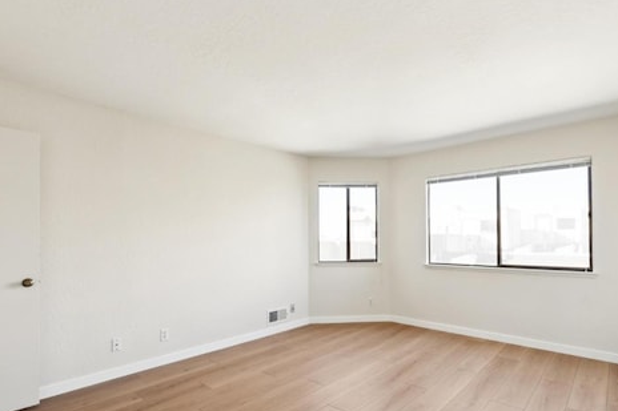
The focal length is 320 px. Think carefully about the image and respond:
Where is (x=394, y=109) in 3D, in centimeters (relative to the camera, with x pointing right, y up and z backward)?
(85, 91, -315)

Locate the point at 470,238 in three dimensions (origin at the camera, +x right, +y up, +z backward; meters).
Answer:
(2.19, -0.46, -4.12)

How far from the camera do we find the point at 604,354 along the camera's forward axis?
2.92m

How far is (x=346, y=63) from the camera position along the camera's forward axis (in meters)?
2.35

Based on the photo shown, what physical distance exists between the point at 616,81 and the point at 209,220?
4.08 meters

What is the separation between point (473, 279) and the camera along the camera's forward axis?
3950 mm

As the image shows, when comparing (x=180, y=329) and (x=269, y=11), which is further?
(x=180, y=329)

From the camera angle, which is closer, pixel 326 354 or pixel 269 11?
pixel 269 11

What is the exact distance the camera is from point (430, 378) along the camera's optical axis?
2764 millimetres

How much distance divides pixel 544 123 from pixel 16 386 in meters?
5.33

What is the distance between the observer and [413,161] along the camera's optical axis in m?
4.74

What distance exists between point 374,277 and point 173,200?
2951 mm

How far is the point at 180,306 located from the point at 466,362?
3117mm

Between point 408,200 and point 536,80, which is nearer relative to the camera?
point 536,80

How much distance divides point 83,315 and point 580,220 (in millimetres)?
5026

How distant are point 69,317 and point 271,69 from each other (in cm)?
270

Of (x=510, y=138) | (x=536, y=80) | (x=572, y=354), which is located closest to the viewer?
(x=536, y=80)

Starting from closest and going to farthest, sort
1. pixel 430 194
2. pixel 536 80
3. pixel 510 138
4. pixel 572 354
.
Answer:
pixel 536 80 < pixel 572 354 < pixel 510 138 < pixel 430 194

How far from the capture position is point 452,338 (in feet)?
12.6

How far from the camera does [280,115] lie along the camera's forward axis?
11.1 ft

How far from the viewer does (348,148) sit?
450cm

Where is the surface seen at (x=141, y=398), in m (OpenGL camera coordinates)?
(-1.37, -1.62, -2.70)

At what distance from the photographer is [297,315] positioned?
4.68 m
